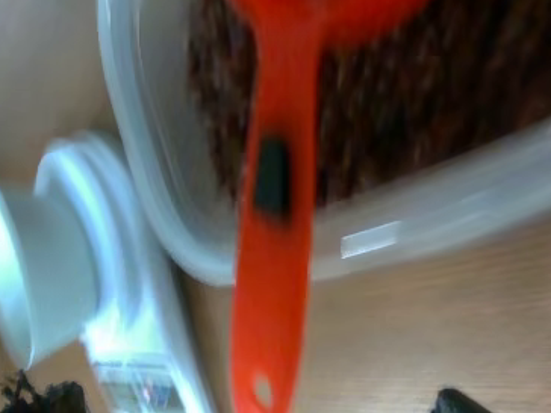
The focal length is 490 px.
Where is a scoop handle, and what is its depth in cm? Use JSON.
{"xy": [279, 176], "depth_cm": 10.3}
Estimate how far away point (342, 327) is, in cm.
21.1
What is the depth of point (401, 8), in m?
0.11
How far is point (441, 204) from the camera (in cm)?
8.1
